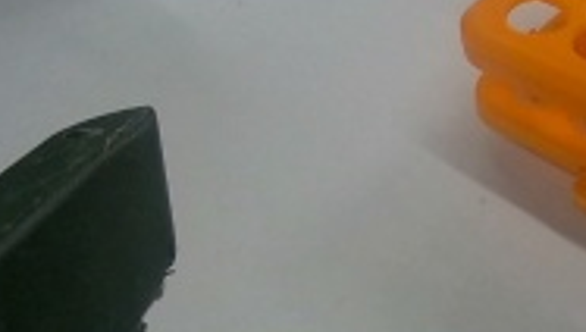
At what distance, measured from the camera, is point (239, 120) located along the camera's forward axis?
263 mm

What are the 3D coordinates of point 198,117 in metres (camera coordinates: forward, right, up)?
(0.270, -0.034, 0.019)

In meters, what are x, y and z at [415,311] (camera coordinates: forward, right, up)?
(0.191, 0.035, -0.041)

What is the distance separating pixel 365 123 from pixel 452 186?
0.04 meters

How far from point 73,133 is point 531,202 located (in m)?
0.15

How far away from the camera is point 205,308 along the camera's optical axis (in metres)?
0.21

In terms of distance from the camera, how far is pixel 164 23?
317 mm

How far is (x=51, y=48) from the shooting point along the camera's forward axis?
12.79 inches

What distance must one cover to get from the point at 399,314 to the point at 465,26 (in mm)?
85

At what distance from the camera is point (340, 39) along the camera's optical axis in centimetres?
27.9

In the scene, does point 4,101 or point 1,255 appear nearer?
point 1,255

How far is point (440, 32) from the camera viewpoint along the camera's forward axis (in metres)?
0.27

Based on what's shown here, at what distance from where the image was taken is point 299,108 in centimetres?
25.8

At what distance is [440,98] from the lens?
0.24 metres

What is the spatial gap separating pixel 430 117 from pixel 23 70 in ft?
0.60

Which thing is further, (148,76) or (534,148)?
(148,76)

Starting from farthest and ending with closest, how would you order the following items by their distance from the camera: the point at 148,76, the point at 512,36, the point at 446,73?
the point at 148,76 → the point at 446,73 → the point at 512,36

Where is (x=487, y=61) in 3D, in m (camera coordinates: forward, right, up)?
(0.188, 0.056, 0.030)

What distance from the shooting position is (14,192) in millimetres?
75

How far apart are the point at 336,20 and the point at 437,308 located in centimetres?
14.3

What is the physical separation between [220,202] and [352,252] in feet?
0.17

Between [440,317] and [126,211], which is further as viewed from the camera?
[440,317]

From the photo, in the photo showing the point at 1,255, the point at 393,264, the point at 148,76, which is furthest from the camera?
the point at 148,76
